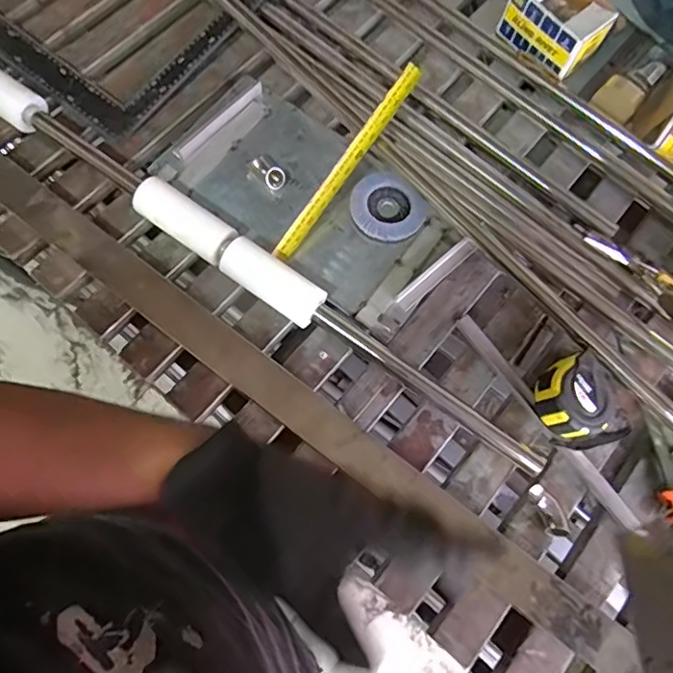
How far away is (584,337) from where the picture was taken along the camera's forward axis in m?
0.660

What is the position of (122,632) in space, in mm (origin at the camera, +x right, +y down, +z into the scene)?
(-119, 165, 301)

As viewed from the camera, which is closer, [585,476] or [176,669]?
[176,669]

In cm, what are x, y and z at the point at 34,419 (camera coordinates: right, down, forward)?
(-19.5, 5.4, 34.8)

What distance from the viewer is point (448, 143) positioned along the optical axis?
2.360 feet

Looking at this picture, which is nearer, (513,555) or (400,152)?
(513,555)

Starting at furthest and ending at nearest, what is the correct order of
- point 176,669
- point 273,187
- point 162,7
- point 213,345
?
point 162,7
point 273,187
point 213,345
point 176,669

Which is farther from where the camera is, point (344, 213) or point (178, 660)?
point (344, 213)

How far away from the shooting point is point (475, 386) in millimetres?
626

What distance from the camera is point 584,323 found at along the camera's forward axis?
0.662m

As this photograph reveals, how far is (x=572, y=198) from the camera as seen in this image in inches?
27.81

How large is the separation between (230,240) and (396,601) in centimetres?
43.2

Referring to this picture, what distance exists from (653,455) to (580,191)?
1.143 feet

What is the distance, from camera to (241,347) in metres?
0.618

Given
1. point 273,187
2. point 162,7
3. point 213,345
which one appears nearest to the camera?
point 213,345

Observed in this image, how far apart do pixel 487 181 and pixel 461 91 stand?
6.12 inches

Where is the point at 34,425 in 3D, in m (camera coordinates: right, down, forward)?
(-0.194, 0.057, 0.345)

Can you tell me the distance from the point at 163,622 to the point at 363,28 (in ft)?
2.572

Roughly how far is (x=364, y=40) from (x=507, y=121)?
0.780 feet

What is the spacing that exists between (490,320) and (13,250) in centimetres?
59.1

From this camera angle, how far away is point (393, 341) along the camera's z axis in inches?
25.33

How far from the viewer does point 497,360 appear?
643 mm

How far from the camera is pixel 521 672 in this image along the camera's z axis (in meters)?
0.546
